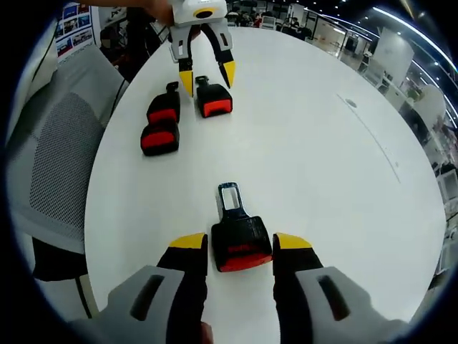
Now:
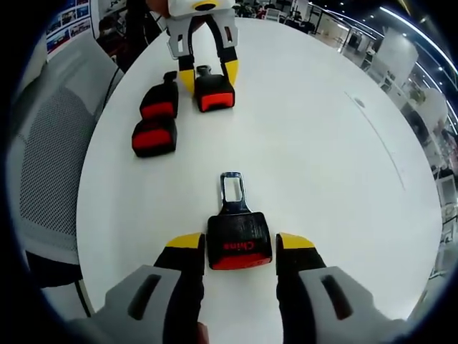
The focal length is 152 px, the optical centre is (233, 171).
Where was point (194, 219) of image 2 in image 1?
[195, 210]
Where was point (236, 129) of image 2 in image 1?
[234, 132]
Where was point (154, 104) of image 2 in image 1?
[159, 111]
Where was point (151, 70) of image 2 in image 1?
[155, 79]
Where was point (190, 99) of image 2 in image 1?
[192, 107]
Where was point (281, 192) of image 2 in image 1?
[275, 186]
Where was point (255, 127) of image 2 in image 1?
[251, 130]
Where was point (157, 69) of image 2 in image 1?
[160, 78]
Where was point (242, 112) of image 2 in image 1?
[241, 117]
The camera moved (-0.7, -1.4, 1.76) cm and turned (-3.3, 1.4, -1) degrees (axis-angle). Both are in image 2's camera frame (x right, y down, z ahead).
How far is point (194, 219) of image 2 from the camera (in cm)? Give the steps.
Same point in image 1: (195, 210)
Lens distortion: small
Without the rotation = (195, 210) rotated by (3.3, -1.4, 1) degrees = (191, 200)
Shift in y = 200 - 219 = -19 px
Pixels from centre = 200 - 171 = 29 px
Depth = (focal length * move down - pixels from centre * move ahead) / shift = (152 * (-1.4) - 29 * 1.76) / (-19) = (-212.8 - 51.04) / (-19) = -263.84 / (-19) = 13.9 cm
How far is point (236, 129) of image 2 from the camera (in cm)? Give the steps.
Same point in image 1: (234, 132)
Lens distortion: small
Without the rotation = (234, 132) rotated by (3.3, -1.4, 1) degrees = (231, 123)
Shift in y = 123 - 129 = -6 px, too small to triangulate
Depth by eye ~ 19.4 cm
